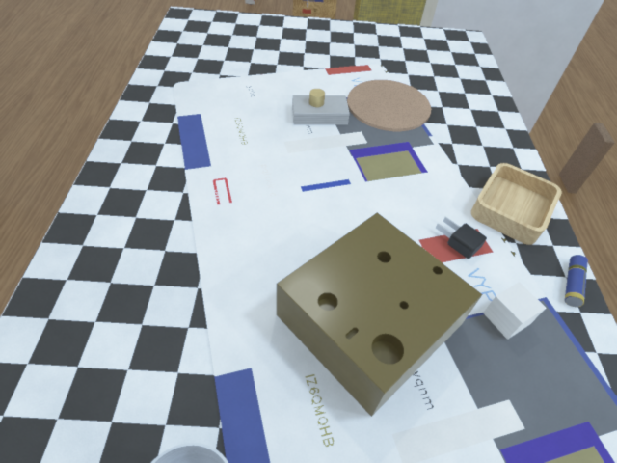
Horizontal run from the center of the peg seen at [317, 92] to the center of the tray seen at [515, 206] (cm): 24 cm
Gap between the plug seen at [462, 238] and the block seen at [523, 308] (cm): 5 cm
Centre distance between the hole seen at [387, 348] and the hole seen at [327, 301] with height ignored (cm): 5 cm
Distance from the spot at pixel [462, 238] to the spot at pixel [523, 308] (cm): 8 cm
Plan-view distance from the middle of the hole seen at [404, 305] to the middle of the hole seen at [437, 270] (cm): 4 cm
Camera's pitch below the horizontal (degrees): 50 deg
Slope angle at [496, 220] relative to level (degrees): 90 deg
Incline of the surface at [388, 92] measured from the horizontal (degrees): 0 deg
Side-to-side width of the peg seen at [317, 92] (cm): 2 cm
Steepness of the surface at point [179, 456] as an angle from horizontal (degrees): 82 deg
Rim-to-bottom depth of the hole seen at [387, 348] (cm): 1 cm
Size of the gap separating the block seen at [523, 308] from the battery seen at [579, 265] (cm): 4 cm
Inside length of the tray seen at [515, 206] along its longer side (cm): 7 cm
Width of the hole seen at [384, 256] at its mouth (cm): 1 cm
